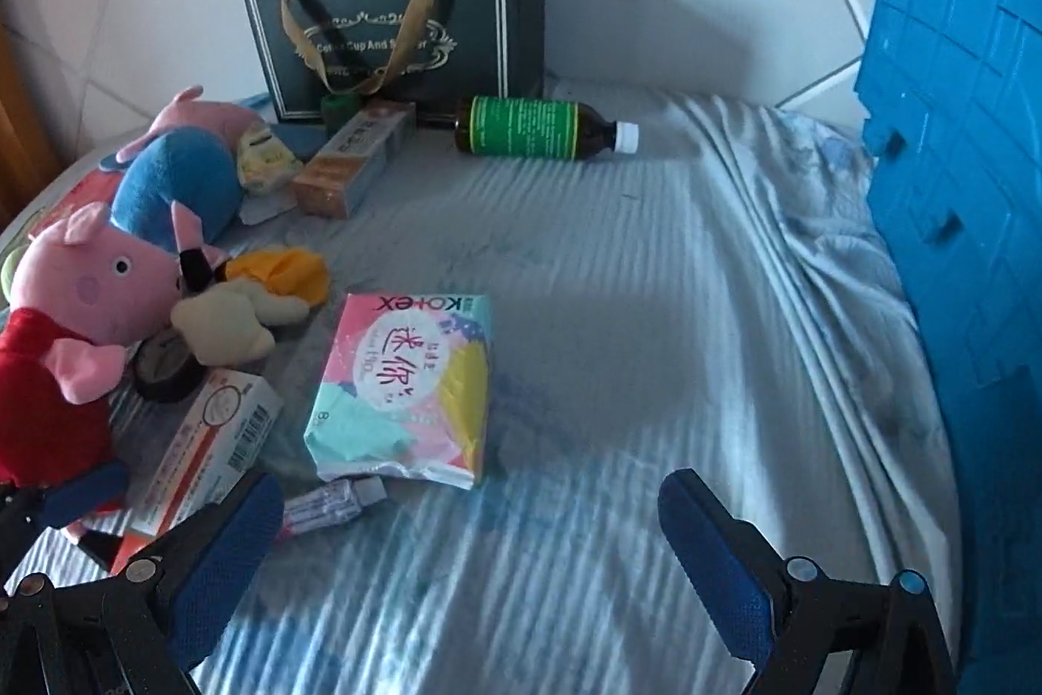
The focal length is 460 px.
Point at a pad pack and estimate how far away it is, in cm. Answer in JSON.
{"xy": [405, 385], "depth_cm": 17.7}
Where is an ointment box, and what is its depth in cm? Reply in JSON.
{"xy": [207, 448], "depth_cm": 18.5}
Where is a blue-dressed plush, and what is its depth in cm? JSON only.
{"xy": [185, 181], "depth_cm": 25.9}
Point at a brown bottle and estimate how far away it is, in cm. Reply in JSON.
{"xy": [539, 127], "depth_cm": 31.8}
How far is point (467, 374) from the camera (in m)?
0.182
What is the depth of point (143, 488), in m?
0.195
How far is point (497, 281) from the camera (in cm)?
27.2
